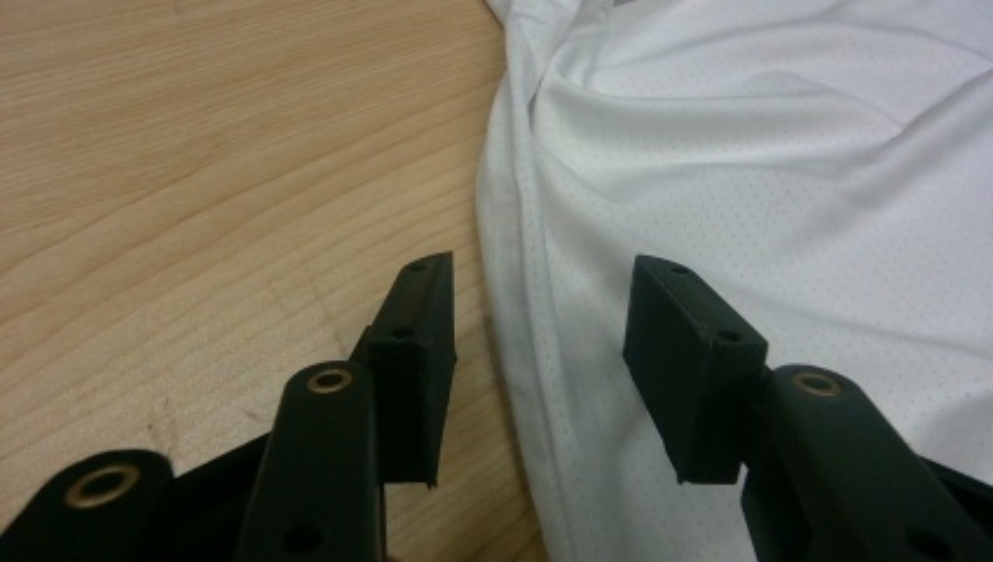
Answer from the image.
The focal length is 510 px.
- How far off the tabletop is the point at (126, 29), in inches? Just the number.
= 0.0
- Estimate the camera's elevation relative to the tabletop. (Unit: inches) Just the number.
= 4.1
